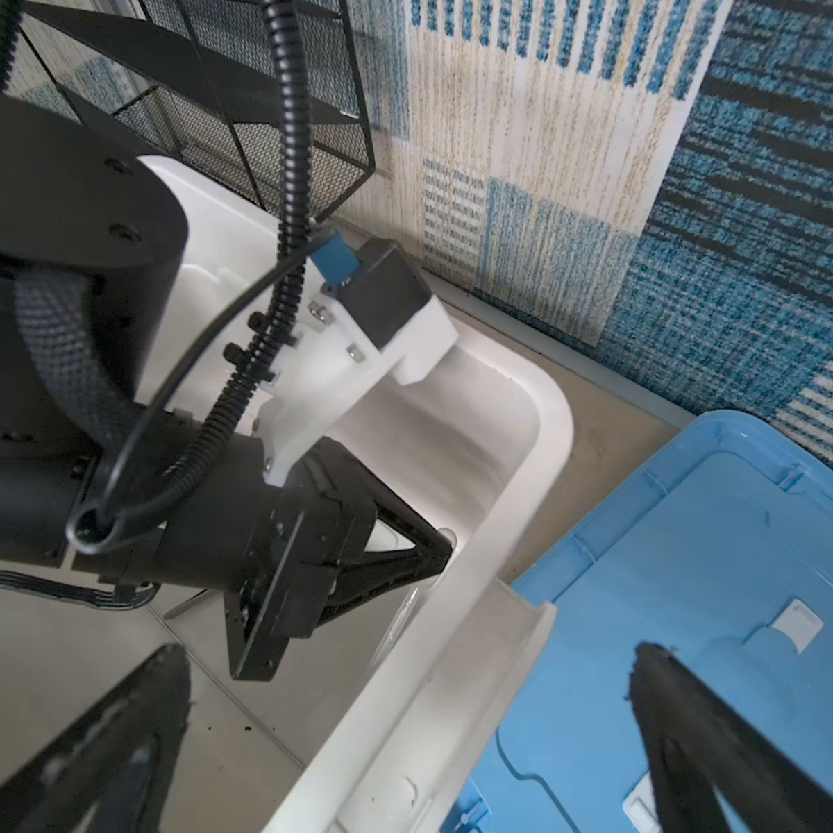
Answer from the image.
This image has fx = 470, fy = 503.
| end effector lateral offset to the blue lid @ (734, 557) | 22 centimeters right. |
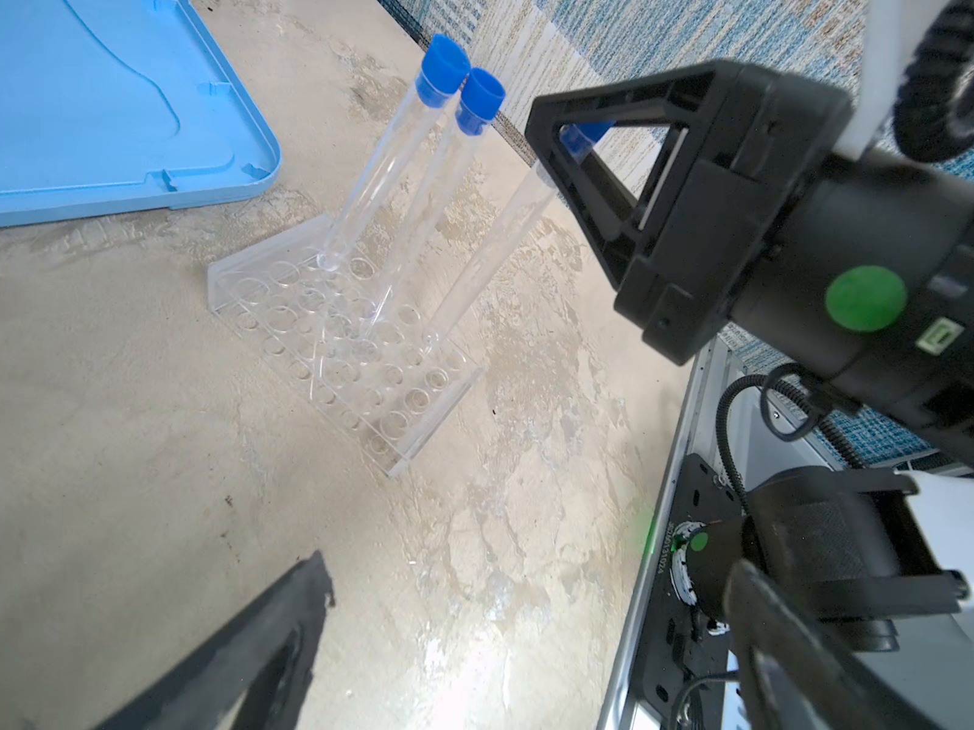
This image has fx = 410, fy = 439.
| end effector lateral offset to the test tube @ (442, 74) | 3 centimeters left. |
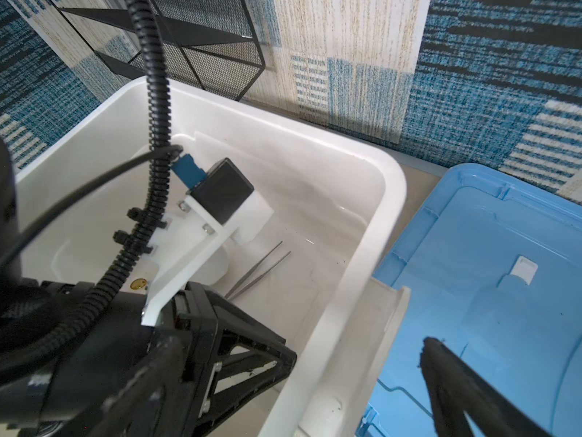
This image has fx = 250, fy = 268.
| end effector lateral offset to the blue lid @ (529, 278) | 25 centimeters right. |
